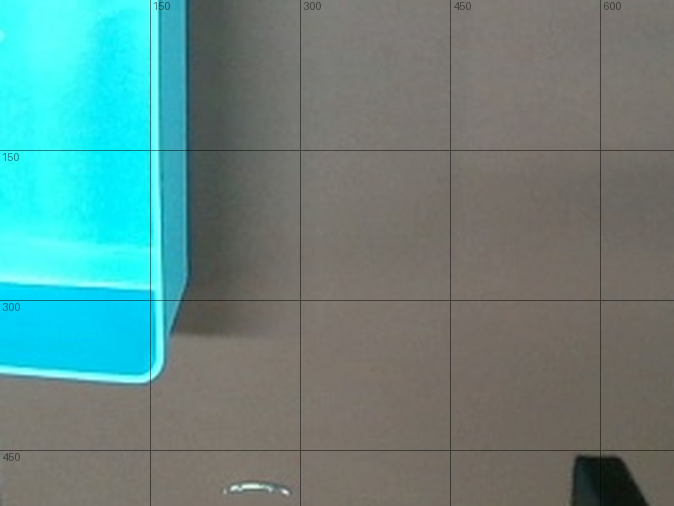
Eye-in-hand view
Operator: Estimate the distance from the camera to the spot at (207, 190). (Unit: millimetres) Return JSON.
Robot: {"value_mm": 579}
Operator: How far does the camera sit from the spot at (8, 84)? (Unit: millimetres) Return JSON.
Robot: {"value_mm": 567}
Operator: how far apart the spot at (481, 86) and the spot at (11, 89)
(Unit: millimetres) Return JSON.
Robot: {"value_mm": 275}
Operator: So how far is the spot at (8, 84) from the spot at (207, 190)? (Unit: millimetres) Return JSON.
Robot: {"value_mm": 132}
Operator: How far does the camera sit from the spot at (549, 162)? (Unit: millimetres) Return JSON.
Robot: {"value_mm": 561}
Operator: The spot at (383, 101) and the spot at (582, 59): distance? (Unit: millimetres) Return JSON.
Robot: {"value_mm": 115}
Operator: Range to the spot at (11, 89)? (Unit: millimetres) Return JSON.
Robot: {"value_mm": 568}
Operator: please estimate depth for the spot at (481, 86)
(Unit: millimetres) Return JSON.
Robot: {"value_mm": 548}
